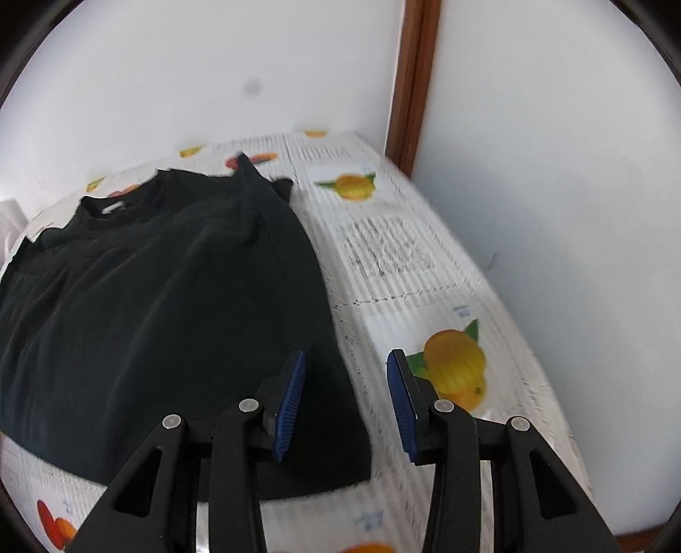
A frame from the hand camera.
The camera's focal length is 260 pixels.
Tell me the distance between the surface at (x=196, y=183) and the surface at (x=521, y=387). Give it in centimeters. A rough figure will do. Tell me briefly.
40 cm
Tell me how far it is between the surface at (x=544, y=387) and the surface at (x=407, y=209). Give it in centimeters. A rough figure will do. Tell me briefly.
approx 24 cm
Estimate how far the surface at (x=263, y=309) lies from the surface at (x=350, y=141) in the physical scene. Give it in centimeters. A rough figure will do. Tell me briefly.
39 cm
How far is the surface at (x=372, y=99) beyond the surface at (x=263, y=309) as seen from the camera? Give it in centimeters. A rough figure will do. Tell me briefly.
The surface at (x=372, y=99) is 27 cm farther back.
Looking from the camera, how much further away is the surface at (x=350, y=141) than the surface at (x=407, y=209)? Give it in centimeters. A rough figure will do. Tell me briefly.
My estimate is 14 cm.
